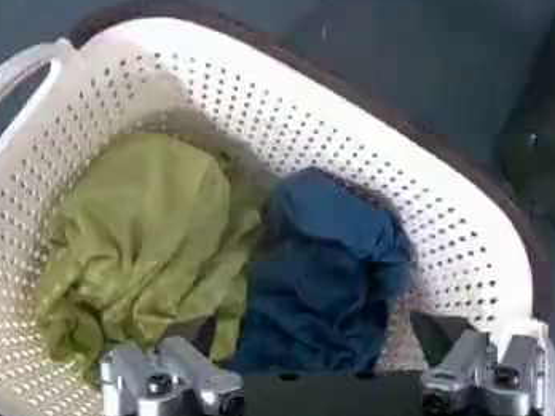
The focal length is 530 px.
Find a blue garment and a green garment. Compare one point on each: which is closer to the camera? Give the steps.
Blue garment: at (329, 276), depth: about 44.6 cm
Green garment: at (155, 225), depth: about 38.6 cm
Compare the depths: 38.6 < 44.6
Closer to the camera: green garment
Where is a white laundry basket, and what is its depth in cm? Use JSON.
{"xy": [155, 62], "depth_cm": 36.9}
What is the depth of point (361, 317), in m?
0.461
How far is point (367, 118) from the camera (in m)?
0.358
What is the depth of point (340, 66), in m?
0.580
